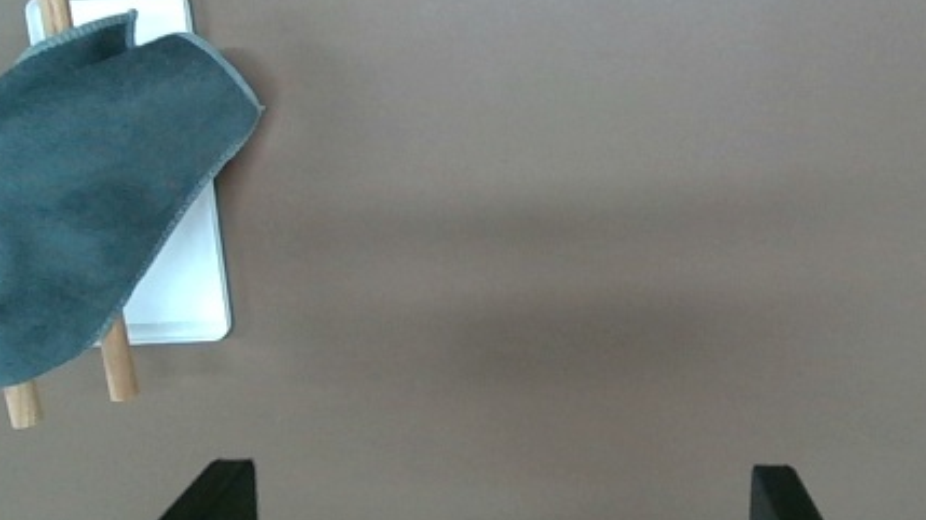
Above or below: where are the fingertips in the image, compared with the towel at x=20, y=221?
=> Below
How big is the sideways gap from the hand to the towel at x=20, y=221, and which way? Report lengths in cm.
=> 27.5 cm to the left
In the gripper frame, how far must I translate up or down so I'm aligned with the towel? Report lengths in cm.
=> 0.6 cm up
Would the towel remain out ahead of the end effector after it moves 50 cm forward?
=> No
